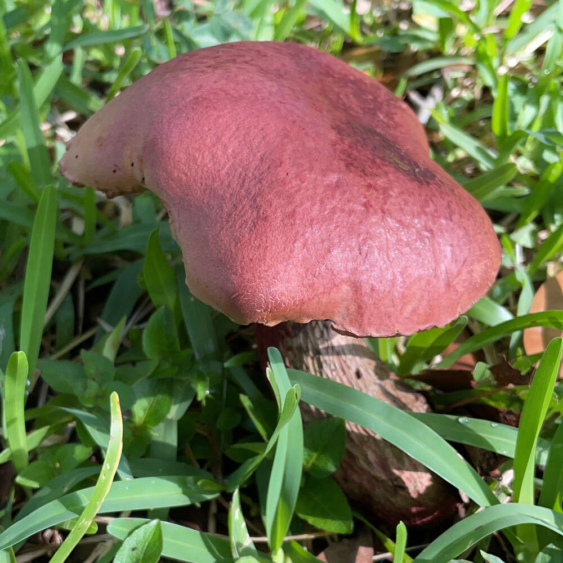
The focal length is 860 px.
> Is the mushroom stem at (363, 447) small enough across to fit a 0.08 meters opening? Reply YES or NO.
YES.
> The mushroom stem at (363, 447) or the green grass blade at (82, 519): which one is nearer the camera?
green grass blade
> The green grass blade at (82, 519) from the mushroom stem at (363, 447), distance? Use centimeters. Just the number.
8.5
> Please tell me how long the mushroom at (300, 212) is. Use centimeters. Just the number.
12.2
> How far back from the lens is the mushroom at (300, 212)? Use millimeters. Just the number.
189
